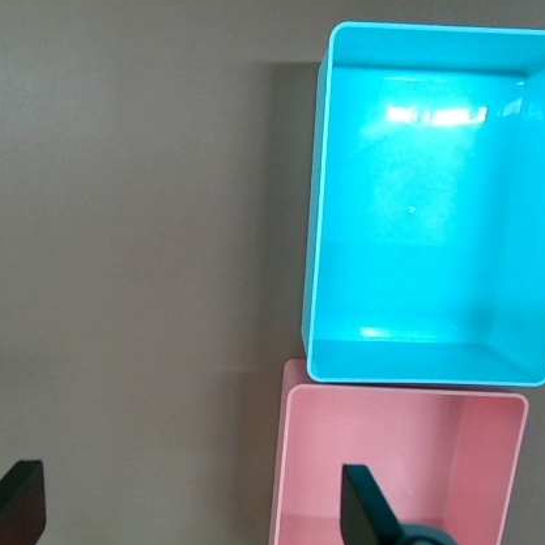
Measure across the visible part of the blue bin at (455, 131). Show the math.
Real span ≈ 32.0 cm
Edges: (443, 382), (466, 27)
Span in the image = √((466 - 443)² + (382 - 27)²) = 356 px
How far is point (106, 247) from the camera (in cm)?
55.2
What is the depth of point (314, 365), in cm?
49.7
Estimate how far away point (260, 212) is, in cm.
54.7
